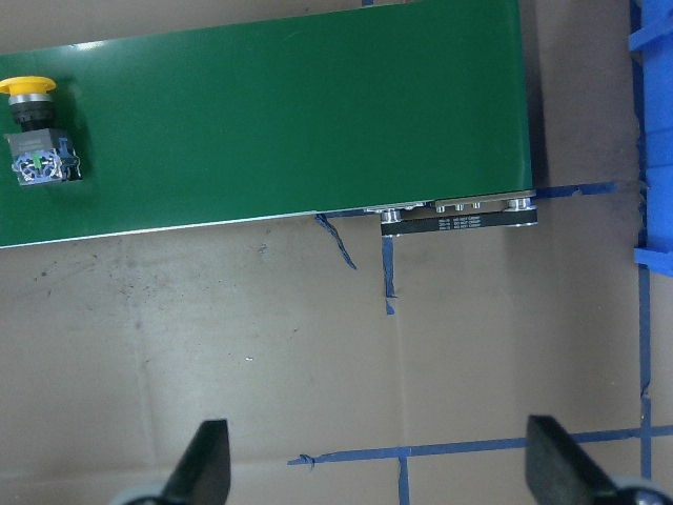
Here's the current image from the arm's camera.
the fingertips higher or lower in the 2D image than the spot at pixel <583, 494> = higher
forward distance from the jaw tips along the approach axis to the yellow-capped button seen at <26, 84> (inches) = 8.8
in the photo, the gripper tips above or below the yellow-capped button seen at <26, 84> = below
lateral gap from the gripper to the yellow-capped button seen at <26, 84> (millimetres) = left by 247
